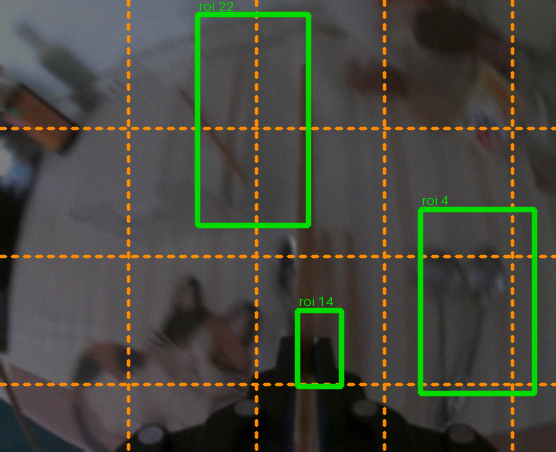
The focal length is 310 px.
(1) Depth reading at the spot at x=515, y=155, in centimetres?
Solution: 25.2 cm
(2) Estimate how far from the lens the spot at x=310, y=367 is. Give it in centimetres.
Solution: 11.2 cm
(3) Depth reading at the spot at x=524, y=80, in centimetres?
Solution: 19.1 cm
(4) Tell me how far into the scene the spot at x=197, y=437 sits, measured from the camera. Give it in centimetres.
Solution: 6.3 cm
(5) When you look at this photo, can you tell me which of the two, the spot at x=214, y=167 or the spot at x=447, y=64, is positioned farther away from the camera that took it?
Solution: the spot at x=214, y=167
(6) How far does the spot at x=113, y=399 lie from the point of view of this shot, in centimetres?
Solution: 29.0 cm
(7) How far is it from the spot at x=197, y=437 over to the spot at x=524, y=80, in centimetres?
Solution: 32.8 cm
